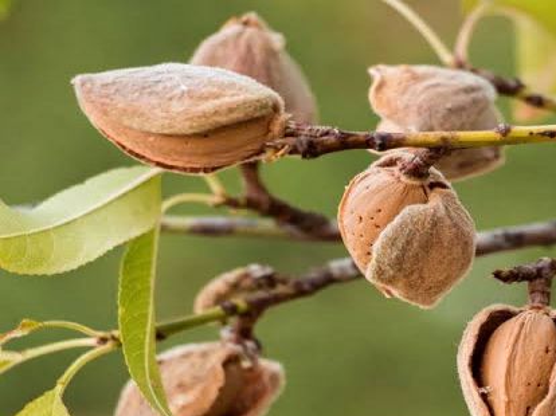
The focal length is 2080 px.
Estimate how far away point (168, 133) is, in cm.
36.7
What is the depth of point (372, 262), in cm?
37.4
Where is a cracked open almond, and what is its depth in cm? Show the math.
Location: (181, 114)
Opposite edges: (79, 101), (284, 125)
Size in pixels = √((284 - 79)² + (125 - 101)²) = 206 px
Physical size ≈ 3.6 cm
Depth = focal length × physical size / size in pixels = 2080 × 3.6 / 206 = 36.3 cm
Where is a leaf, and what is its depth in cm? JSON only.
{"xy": [144, 329], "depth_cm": 40.1}
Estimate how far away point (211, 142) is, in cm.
36.7
